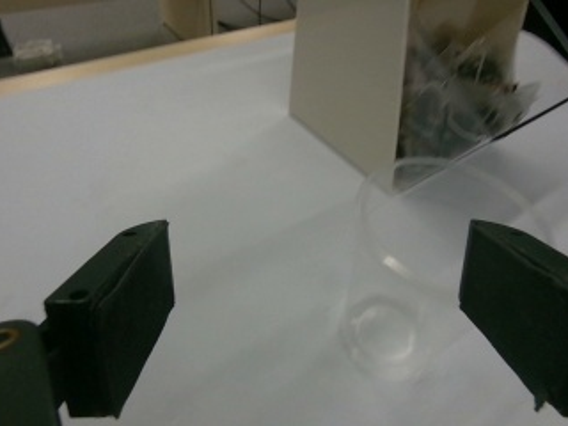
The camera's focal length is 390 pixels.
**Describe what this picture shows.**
Two dark gripper fingers are held over a white tabletop with a clear plastic cup and an off-white box holding a jumble of small items behind a clear panel.

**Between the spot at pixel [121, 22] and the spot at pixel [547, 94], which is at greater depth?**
It would be the spot at pixel [121, 22].

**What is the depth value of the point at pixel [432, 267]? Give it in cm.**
The depth is 18.2 cm.

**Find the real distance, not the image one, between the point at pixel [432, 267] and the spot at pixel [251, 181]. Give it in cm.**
14.7 cm

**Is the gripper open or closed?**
The gripper is open, with a wide gap between its fingers.

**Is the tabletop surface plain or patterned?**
The tabletop is plain, with no visible pattern.

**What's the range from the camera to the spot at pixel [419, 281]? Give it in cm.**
About 12.0 cm from the camera.

